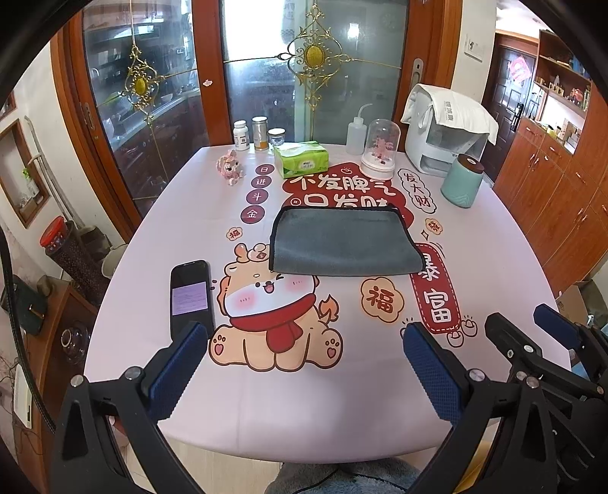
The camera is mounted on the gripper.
the surface at (x=477, y=230) distance from lens: 51.6 centimeters
depth to the surface at (x=490, y=160): 212.3 centimeters
the surface at (x=117, y=335) camera distance: 32.5 centimeters
the surface at (x=370, y=436) depth: 25.0 centimeters
the surface at (x=440, y=284) range from camera: 41.0 centimeters
